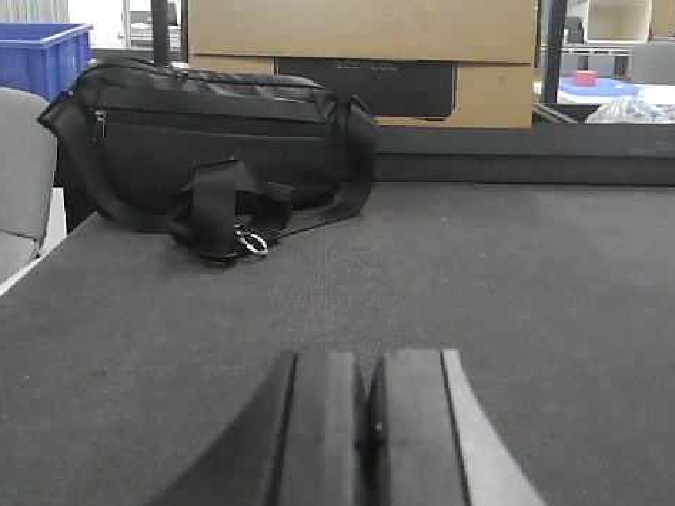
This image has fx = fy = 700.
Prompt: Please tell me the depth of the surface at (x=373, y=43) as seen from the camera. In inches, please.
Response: 34.4 in from the camera.

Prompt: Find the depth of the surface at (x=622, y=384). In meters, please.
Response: Maybe 0.449 m.

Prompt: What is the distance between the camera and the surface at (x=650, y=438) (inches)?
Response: Its depth is about 15.6 in.

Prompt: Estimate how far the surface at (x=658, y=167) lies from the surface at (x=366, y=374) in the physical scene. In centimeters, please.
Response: That's roughly 62.2 cm.

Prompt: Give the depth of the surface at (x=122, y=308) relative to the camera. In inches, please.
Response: 21.8 in.

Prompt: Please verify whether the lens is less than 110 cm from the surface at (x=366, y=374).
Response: yes

